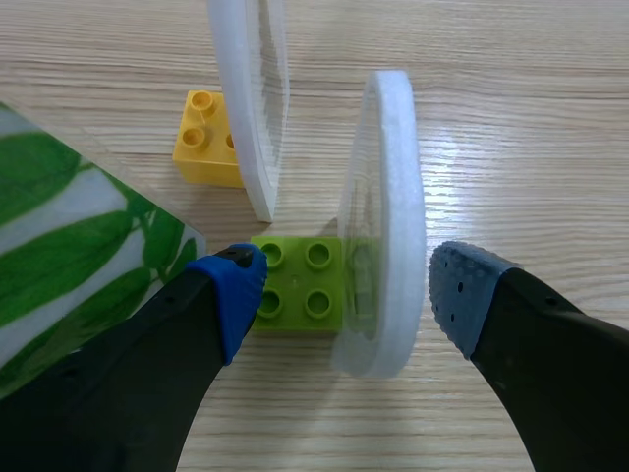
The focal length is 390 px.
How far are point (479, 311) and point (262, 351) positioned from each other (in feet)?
0.254

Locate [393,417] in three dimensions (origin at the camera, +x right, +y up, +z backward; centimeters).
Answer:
(2.7, -6.3, -13.9)

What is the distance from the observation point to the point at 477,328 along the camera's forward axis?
0.110 metres

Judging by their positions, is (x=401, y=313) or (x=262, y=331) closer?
(x=401, y=313)

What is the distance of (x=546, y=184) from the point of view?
17.1cm

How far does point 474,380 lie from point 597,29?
192 mm

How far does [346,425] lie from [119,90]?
0.171 m

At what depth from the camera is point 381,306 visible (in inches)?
2.85

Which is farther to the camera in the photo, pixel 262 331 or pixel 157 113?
pixel 157 113

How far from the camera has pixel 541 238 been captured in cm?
16.3

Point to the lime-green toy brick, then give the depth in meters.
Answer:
[296,285], 0.135 meters

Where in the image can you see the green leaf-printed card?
(69, 237)

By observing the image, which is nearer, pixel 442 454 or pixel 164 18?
pixel 442 454

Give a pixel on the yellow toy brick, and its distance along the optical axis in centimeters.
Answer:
(201, 138), 13.9 centimeters

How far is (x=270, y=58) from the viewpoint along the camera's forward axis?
10.9cm

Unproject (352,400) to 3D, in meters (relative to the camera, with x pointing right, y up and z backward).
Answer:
(0.013, -0.057, -0.140)

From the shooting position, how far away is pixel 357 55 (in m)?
0.186

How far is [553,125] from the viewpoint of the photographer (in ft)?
0.590

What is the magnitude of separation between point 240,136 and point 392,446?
11.6cm

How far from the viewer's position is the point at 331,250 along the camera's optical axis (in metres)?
0.137
